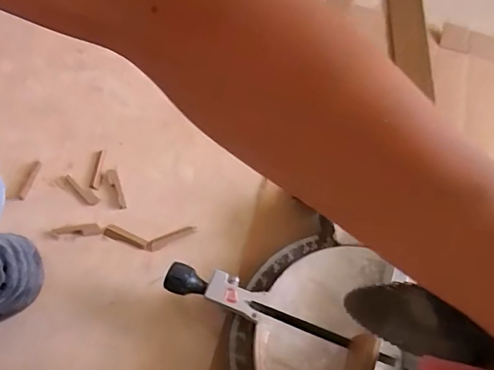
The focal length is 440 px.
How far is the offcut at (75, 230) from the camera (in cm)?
66.1
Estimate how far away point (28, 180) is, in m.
0.689
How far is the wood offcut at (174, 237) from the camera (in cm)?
66.9
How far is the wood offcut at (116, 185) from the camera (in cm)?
69.3
